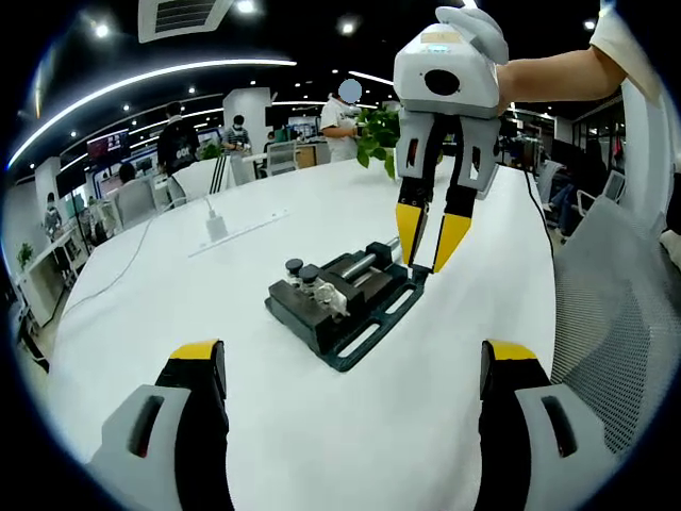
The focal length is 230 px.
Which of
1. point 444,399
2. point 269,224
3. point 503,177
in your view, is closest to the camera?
point 444,399

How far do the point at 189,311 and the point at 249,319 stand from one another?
10.2 centimetres

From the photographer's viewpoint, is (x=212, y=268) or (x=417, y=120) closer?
(x=417, y=120)

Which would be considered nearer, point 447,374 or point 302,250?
point 447,374

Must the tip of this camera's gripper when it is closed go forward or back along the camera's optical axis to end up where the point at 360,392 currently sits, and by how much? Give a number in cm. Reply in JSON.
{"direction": "forward", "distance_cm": 4.7}

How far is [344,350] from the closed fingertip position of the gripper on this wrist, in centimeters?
9.6

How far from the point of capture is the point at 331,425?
0.14 m

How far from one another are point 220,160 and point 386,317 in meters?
1.22

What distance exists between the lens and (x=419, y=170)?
162 millimetres

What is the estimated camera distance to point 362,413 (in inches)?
5.66

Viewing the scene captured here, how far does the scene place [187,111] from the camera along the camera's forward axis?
3.78m

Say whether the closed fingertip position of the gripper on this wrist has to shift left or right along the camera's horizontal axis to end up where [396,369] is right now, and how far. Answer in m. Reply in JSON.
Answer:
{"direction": "right", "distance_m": 0.040}

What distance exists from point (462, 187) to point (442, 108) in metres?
0.06

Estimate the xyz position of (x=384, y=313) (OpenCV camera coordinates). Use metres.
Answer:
(0.040, 0.071, 0.238)

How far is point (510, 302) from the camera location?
231 mm

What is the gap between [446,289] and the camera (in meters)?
0.27

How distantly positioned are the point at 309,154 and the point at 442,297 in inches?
203.16

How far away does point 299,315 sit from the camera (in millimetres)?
194

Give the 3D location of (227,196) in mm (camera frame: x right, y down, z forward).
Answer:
(-512, -223, 844)

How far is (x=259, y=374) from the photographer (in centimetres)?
17.7

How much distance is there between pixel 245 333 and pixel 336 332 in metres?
0.11

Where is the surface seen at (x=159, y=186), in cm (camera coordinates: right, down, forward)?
(-172.6, -56.7, 146.7)

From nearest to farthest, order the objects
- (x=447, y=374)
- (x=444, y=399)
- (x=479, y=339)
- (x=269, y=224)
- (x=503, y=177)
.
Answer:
(x=444, y=399)
(x=447, y=374)
(x=479, y=339)
(x=269, y=224)
(x=503, y=177)

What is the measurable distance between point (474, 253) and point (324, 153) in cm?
521.9

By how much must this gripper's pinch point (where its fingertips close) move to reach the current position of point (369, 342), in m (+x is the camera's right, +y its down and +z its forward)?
(0.018, 0.032, 0.090)

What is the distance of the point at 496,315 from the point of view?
219mm

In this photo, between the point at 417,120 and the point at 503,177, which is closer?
the point at 417,120
